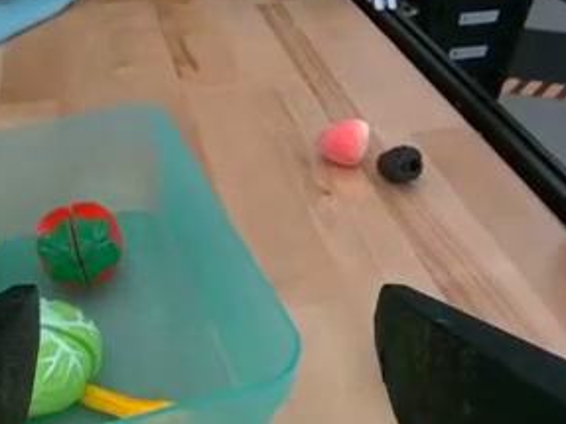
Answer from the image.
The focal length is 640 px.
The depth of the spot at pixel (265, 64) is 21in.
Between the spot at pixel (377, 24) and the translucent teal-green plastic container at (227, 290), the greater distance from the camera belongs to the spot at pixel (377, 24).
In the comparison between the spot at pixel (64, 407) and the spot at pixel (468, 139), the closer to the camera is the spot at pixel (64, 407).
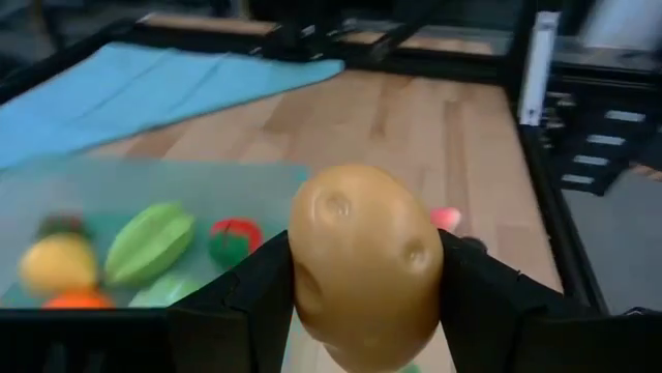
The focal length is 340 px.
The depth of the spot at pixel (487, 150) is 16in.
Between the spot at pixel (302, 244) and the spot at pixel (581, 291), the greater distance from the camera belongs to the spot at pixel (581, 291).
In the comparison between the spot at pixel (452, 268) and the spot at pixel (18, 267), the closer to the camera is the spot at pixel (452, 268).
